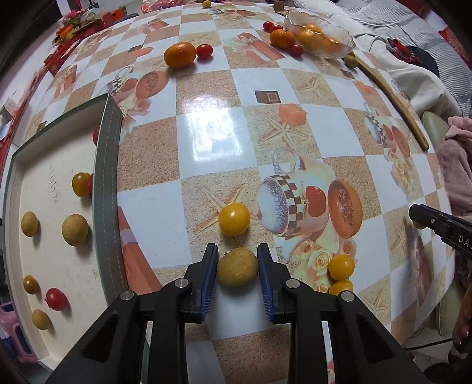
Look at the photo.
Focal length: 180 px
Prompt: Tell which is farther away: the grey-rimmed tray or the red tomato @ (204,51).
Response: The red tomato lies farther out.

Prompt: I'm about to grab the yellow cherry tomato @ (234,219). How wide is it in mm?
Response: I'd say 22mm.

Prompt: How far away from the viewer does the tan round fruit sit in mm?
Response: Depth: 102mm.

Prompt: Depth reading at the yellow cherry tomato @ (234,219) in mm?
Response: It's roughly 117mm from the lens.

